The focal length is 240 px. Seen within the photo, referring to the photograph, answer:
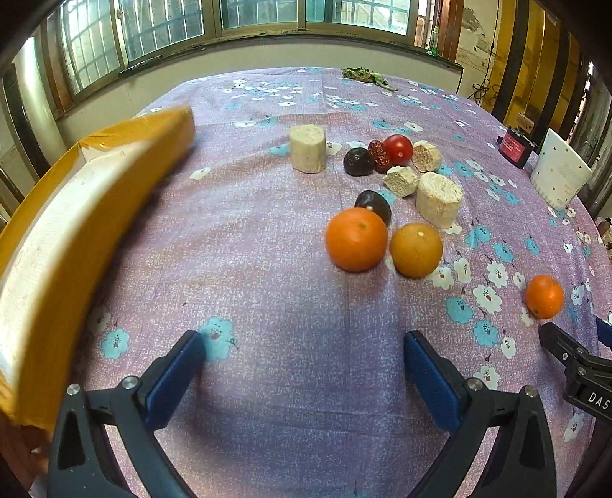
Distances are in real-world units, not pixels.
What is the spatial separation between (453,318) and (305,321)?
0.087 metres

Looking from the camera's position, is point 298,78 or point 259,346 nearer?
point 259,346

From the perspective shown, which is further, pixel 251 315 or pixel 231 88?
pixel 231 88

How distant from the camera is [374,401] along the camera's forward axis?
90 millimetres

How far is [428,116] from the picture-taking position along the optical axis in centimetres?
31.6

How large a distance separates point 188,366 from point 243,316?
4.1cm

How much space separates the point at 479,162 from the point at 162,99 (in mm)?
629

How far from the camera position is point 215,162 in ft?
0.671

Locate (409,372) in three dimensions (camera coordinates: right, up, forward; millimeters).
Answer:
(52, -60, 97)

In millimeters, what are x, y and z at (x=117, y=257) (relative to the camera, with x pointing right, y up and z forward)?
(-142, -4, 136)

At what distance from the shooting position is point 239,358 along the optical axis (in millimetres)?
103

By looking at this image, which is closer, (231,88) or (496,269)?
(496,269)

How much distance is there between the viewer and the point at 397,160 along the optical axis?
0.625 feet

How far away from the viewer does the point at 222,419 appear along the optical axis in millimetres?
83

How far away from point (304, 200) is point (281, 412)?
0.445 ft

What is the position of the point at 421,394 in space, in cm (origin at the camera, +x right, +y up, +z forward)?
(5.0, -6.1, 7.8)

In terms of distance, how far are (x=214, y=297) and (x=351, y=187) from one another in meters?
0.124

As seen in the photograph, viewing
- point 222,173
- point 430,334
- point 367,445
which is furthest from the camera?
point 222,173

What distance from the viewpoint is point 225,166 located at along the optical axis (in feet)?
0.613

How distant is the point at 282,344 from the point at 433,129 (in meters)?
0.341

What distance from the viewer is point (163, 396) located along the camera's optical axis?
0.060m

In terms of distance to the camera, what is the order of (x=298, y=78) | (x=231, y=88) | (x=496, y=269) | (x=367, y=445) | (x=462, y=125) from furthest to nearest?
1. (x=298, y=78)
2. (x=231, y=88)
3. (x=462, y=125)
4. (x=496, y=269)
5. (x=367, y=445)

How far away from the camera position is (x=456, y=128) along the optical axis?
303 mm
